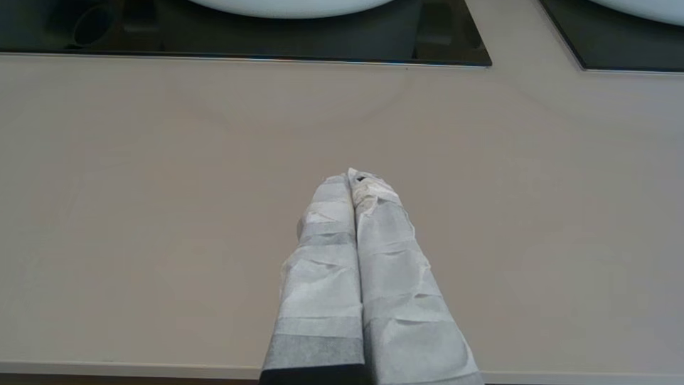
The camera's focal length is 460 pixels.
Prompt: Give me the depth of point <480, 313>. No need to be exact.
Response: 0.23 m

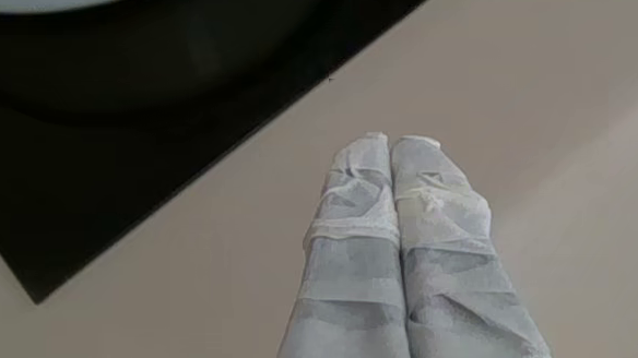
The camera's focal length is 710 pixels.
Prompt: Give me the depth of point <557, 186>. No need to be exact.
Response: 0.33 m

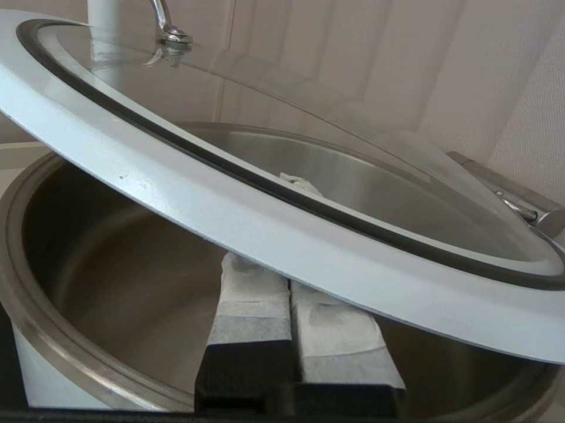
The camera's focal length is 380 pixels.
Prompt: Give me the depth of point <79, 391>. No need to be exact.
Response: 0.11 m

